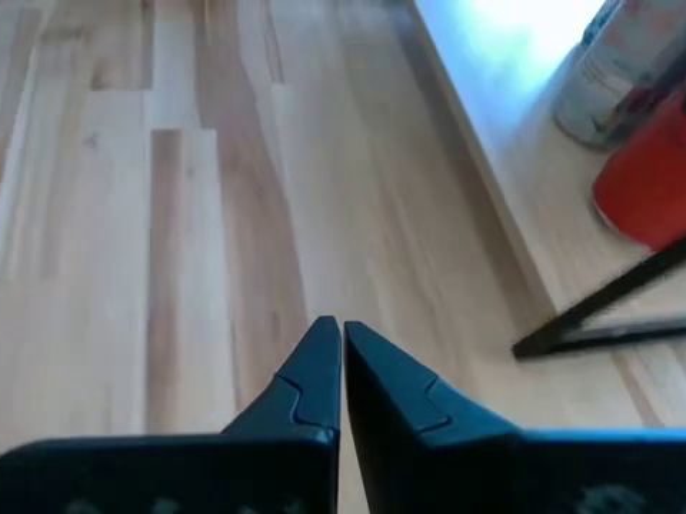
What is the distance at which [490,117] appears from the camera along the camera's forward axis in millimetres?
312

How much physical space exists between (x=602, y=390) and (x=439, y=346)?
0.318 feet

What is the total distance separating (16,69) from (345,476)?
34.9cm

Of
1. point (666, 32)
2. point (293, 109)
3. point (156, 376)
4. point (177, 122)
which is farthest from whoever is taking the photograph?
point (293, 109)

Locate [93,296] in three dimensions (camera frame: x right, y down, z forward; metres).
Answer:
(-0.136, 0.021, 0.241)

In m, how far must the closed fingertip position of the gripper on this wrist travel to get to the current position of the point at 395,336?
0.16

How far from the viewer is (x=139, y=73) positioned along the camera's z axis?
1.098 ft

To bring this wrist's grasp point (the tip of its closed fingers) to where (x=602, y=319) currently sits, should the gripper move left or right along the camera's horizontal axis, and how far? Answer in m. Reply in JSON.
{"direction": "right", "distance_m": 0.129}

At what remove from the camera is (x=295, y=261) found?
0.28 m

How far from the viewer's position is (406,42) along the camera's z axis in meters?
0.42

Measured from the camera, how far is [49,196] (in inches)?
10.47

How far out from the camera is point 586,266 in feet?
0.85

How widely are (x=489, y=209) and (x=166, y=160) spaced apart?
0.731 ft

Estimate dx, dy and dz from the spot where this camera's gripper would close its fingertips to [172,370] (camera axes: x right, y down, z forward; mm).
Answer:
(-89, 39, 120)

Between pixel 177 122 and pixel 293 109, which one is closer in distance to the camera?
pixel 177 122

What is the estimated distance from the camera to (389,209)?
314 mm

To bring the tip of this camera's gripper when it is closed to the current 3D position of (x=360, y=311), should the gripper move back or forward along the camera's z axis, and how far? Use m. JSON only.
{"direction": "forward", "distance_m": 0.160}

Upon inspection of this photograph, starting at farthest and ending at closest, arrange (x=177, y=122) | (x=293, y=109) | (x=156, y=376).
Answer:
(x=293, y=109) → (x=177, y=122) → (x=156, y=376)

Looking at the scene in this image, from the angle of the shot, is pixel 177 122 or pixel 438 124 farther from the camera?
pixel 438 124

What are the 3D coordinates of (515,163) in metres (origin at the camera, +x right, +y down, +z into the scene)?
(0.105, -0.058, 0.294)

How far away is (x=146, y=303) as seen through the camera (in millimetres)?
245

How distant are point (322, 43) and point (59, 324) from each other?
11.93 inches

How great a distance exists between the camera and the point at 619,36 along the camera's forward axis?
0.27m

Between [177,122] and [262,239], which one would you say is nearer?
[262,239]

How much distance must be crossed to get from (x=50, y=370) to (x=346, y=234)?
181mm

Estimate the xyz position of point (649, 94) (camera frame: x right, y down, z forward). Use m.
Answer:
(0.173, -0.092, 0.276)
